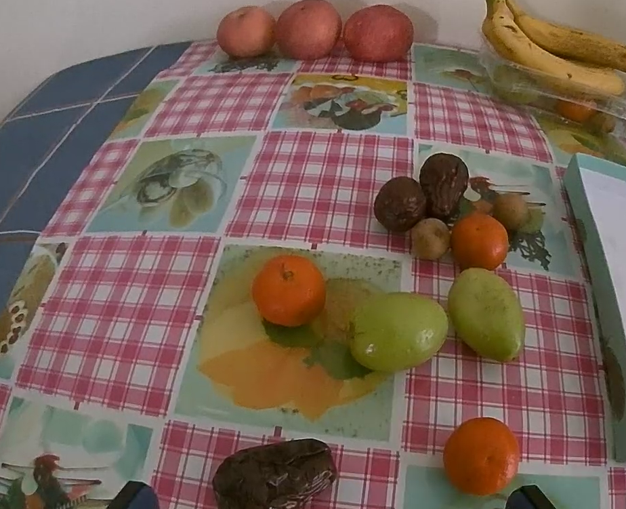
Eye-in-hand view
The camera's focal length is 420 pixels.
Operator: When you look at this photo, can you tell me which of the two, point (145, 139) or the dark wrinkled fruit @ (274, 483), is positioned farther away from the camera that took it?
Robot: point (145, 139)
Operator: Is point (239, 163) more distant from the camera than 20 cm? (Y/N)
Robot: Y
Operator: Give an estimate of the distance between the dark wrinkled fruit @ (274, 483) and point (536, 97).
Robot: 41.9 cm
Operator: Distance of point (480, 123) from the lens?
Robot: 34.5 cm
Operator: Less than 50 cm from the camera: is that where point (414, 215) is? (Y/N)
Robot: Y
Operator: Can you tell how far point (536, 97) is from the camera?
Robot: 36.6 cm
